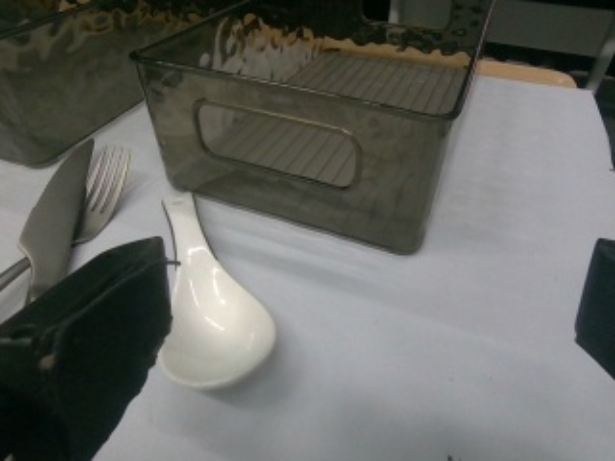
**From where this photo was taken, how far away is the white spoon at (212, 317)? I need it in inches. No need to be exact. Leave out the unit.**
7

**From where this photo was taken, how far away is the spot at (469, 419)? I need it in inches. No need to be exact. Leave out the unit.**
6

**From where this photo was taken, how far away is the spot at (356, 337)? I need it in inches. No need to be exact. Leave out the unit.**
7

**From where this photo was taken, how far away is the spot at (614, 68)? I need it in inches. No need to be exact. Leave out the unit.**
65

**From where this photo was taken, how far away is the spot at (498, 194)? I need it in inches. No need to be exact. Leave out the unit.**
10

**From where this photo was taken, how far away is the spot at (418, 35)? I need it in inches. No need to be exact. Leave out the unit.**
15

